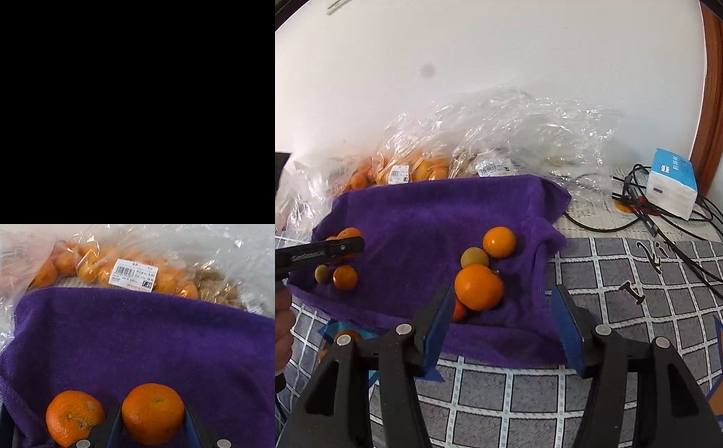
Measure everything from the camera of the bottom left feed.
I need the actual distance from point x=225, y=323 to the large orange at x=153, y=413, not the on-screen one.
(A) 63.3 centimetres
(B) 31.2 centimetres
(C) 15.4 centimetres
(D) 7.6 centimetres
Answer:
(C)
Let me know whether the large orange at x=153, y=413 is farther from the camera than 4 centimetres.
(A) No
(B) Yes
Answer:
(B)
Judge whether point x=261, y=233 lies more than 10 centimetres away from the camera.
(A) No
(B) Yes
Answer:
(B)
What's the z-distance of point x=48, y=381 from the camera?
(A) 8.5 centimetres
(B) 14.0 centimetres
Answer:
(B)
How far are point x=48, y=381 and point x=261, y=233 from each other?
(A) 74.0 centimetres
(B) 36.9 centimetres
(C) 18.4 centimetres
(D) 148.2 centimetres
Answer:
(B)
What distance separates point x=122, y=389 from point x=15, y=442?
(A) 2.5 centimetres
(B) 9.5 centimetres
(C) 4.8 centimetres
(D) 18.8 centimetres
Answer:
(B)
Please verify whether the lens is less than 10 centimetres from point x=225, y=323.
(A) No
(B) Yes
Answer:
(A)
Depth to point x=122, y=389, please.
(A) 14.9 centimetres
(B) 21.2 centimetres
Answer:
(A)
